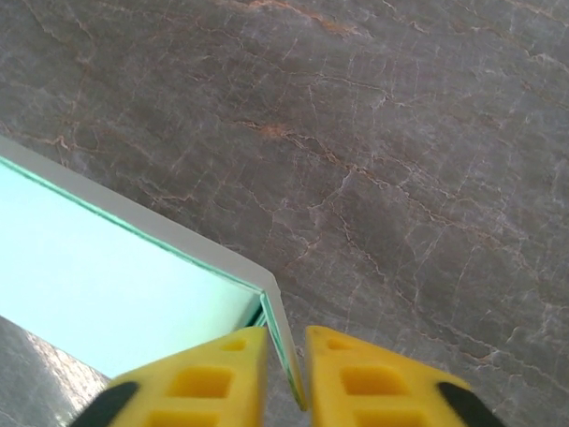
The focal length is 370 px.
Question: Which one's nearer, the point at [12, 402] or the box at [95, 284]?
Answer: It looks like the box at [95, 284] is nearer.

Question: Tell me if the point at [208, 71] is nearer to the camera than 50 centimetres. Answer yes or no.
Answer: yes

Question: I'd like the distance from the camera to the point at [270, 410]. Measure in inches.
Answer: Around 8.3 inches.

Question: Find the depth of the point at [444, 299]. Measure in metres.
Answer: Its depth is about 0.224 metres.

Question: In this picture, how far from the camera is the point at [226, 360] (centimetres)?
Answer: The point at [226, 360] sits about 7.3 centimetres away.

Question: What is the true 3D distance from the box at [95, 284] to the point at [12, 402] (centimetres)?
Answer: Looks like 18.1 centimetres.

